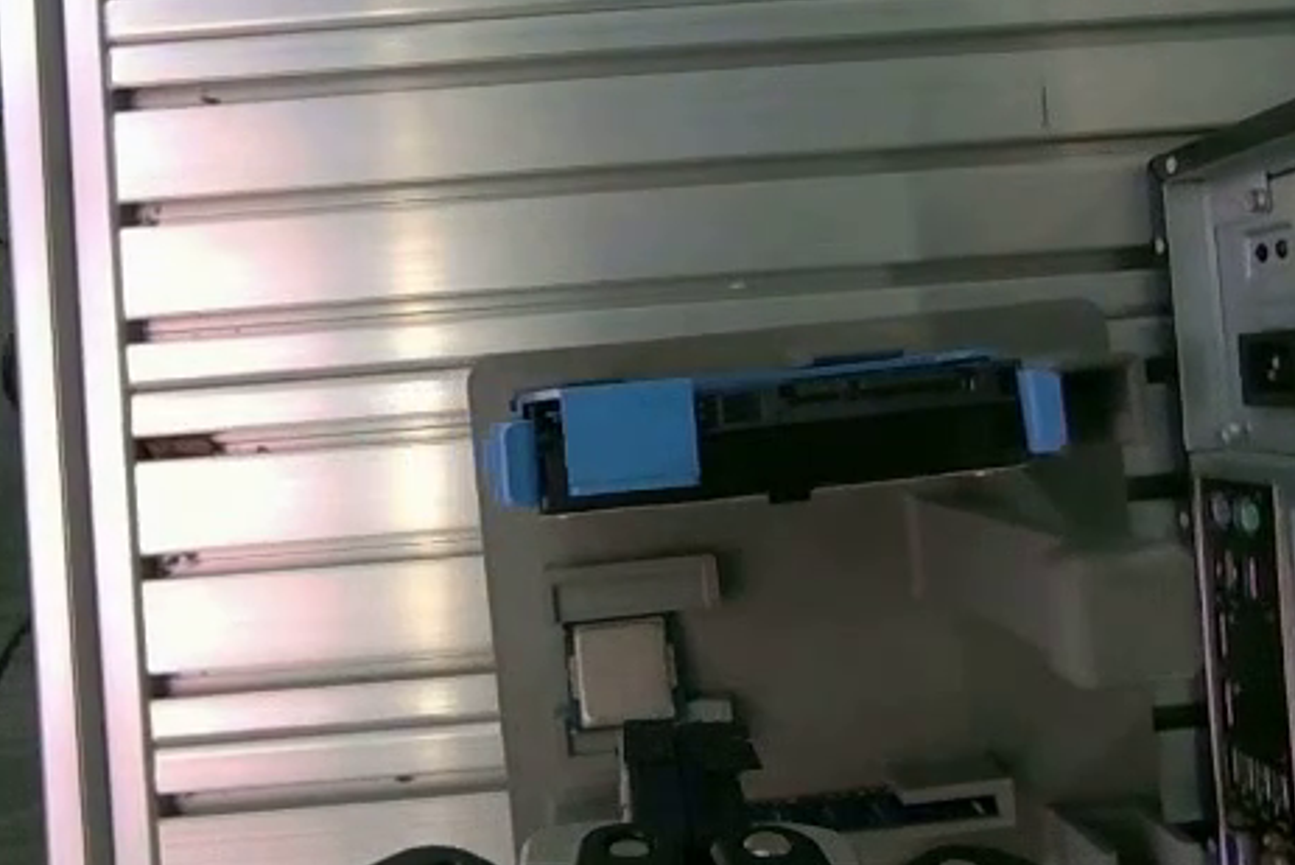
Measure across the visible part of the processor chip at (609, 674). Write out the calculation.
True span ≈ 3.3 cm
Opposite edges: (572, 679), (675, 666)
Span in pixels = √((675 - 572)² + (679 - 666)²) = 104 px
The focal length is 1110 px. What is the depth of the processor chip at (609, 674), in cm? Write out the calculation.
Distance = focal length × true span / span in pixels = 1110 × 3.3 / 104 = 35.2 cm
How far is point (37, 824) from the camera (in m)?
1.186
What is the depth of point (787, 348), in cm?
38.1
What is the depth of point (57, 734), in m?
0.368
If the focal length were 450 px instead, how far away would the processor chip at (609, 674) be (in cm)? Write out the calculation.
Distance = focal length × true span / span in pixels = 450 × 3.3 / 104 = 14.3 cm
